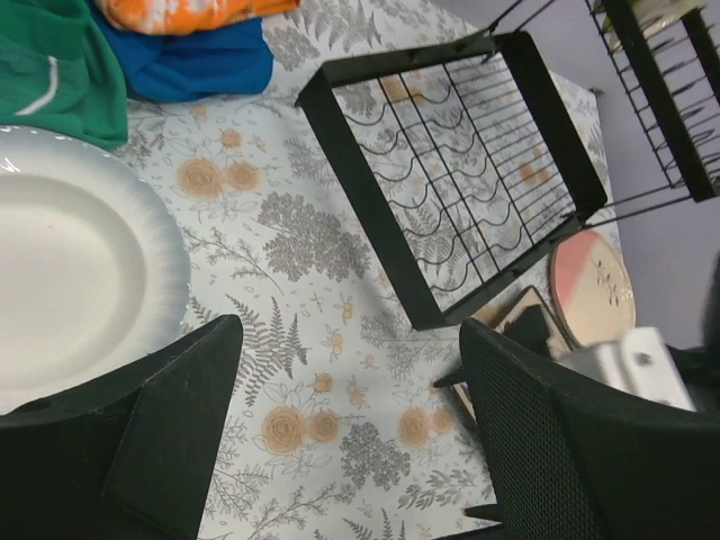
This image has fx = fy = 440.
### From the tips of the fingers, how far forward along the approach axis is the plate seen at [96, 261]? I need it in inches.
5.6

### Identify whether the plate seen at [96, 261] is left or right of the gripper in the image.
left

